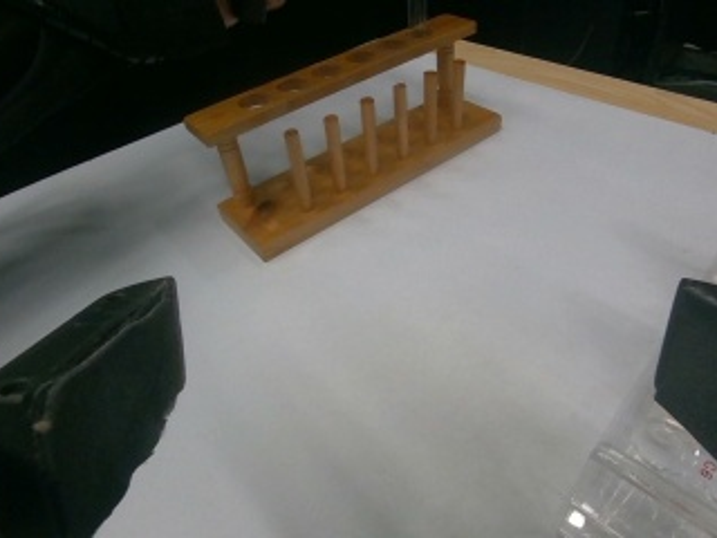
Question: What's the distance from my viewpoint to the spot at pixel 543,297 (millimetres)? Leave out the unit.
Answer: 283

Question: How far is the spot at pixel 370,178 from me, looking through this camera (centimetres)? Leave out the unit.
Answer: 36.4

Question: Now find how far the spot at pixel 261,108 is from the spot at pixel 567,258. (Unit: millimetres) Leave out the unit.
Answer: 217

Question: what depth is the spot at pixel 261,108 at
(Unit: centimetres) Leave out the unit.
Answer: 31.2

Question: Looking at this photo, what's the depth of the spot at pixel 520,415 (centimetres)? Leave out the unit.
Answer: 23.1

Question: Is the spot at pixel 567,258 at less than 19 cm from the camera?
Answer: no

